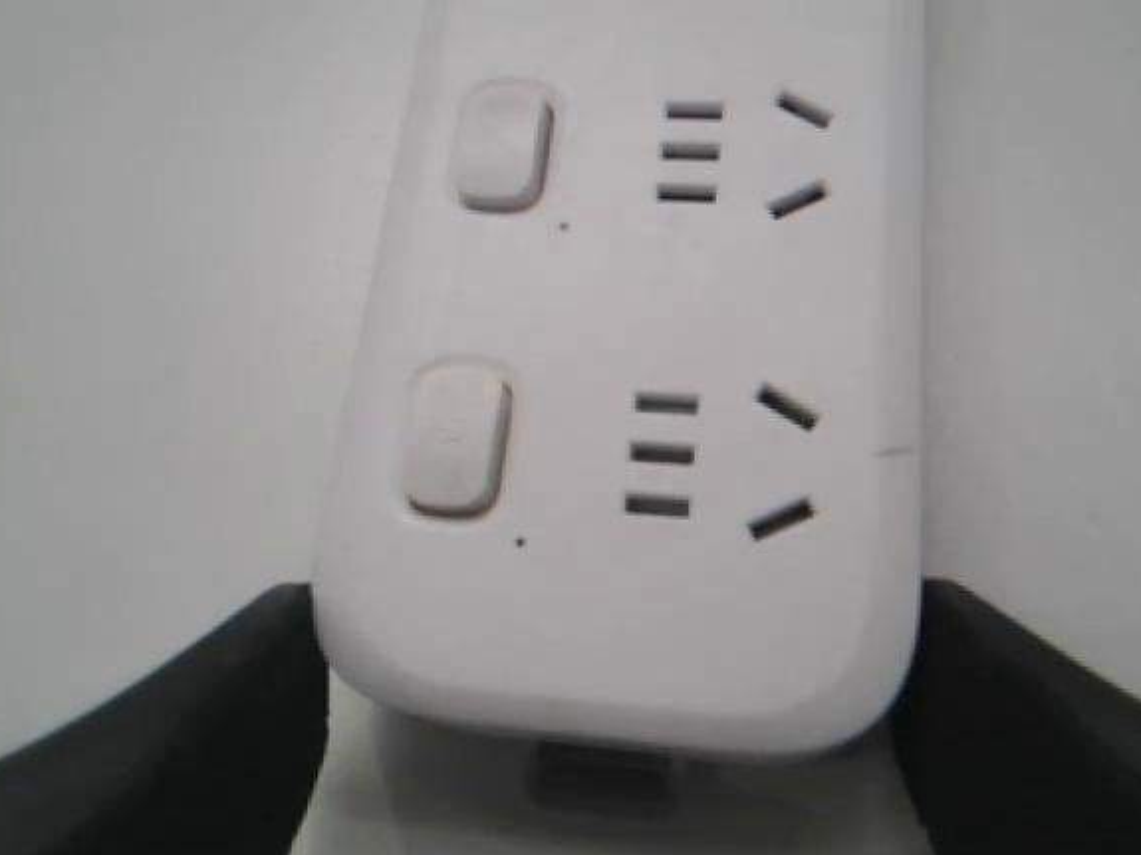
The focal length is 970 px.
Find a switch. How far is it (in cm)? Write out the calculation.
Location: (505, 118)
Edges: (453, 146), (548, 146)
Size in pixels = 548 - 453 = 95 px
True size: about 1.3 cm
Depth = focal length * true size / size in pixels = 970 * 1.3 / 95 = 13.3 cm
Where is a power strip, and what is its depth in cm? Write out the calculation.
Location: (620, 520)
Edges: (356, 373), (917, 379)
Size in pixels = sqrt((917 - 356)^2 + (379 - 373)^2) = 561 px
True size: about 6.9 cm
Depth = focal length * true size / size in pixels = 970 * 6.9 / 561 = 11.9 cm
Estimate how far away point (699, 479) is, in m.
0.11
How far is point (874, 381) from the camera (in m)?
0.12
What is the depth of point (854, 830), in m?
0.13
